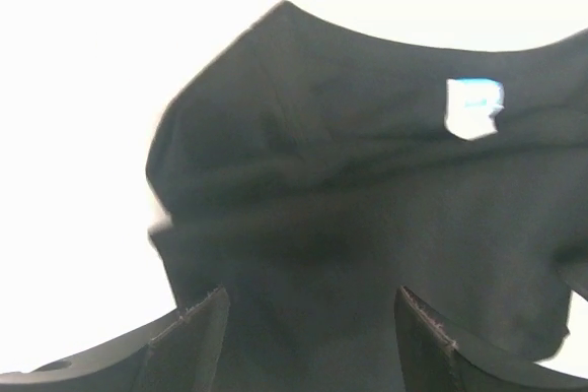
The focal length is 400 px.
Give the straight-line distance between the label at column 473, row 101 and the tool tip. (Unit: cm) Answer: approx 12.5 centimeters
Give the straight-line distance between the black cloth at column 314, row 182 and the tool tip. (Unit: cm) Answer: approx 5.0 centimeters
